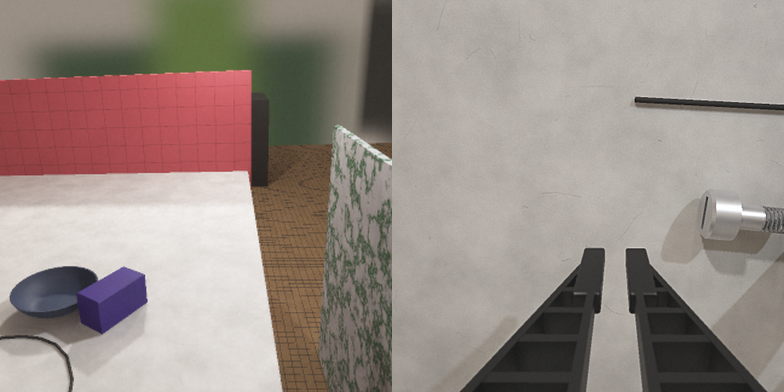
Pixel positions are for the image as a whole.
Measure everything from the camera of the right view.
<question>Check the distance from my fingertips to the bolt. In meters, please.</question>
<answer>0.094 meters.</answer>
